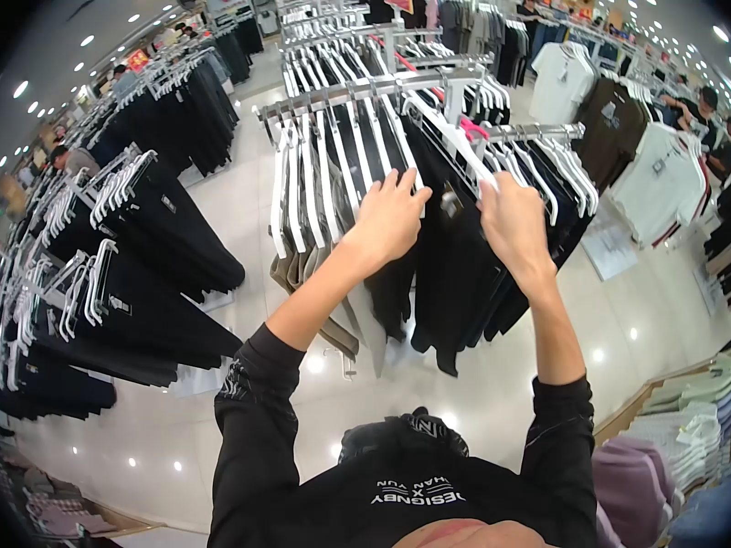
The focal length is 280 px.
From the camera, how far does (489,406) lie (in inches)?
54.73

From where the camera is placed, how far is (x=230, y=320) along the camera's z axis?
6.217 feet

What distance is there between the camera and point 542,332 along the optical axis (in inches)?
11.32

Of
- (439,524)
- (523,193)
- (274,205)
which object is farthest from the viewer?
(274,205)

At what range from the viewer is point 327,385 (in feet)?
5.274

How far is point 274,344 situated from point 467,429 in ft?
5.127

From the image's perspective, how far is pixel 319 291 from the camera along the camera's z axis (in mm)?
310

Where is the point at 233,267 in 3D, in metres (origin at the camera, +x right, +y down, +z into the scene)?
(-0.951, -0.049, 1.860)

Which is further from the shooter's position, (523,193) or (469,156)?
(469,156)

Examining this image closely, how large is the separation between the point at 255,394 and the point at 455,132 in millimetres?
435

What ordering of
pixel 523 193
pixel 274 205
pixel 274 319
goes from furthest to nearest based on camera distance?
pixel 274 205 → pixel 274 319 → pixel 523 193

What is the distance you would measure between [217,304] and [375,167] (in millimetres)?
1949

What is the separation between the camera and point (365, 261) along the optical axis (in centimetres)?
30.1

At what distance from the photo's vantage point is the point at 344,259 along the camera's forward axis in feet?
1.004

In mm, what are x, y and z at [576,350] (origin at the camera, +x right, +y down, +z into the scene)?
(275, 99, 279)

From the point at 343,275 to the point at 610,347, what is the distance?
1948 mm

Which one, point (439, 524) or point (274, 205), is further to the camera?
point (274, 205)

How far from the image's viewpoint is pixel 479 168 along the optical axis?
0.325 metres

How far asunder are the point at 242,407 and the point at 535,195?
1.342ft

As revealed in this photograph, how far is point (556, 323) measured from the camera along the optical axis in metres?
0.263

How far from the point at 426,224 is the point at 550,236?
453 mm

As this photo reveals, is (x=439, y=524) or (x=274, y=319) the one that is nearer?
(x=439, y=524)

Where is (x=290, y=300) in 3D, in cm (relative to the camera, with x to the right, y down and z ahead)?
(-9.1, 3.1, 32.9)
